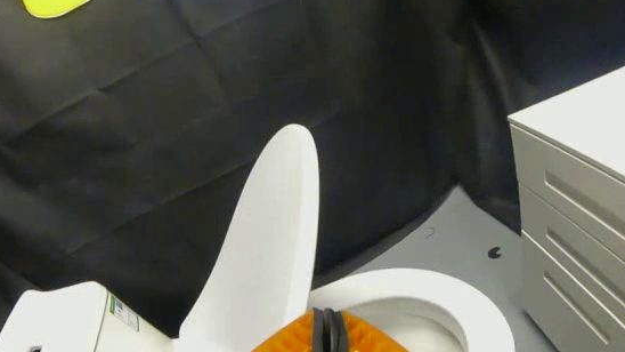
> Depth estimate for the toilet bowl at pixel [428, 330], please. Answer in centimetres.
About 48.3 centimetres.
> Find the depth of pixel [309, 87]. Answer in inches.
40.6 inches or so.
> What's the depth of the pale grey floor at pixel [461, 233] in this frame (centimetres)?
112.9 centimetres from the camera.
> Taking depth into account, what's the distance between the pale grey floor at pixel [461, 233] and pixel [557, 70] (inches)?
The distance is about 26.0 inches.
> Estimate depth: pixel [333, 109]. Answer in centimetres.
I'd say 107.4 centimetres.
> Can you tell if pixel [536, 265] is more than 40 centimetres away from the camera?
Yes.
